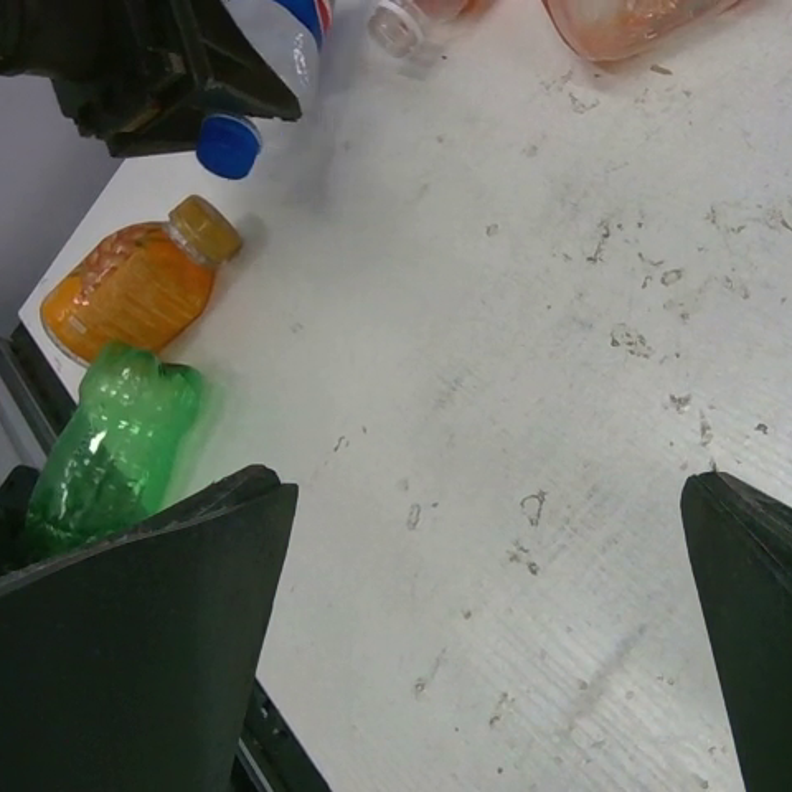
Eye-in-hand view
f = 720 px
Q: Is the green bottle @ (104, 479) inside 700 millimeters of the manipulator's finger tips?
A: yes
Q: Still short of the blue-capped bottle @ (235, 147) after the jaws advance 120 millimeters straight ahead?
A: yes
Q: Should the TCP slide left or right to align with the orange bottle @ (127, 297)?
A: left
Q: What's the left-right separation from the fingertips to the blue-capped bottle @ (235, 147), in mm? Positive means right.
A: -139
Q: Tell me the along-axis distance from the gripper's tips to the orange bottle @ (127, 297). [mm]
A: 228
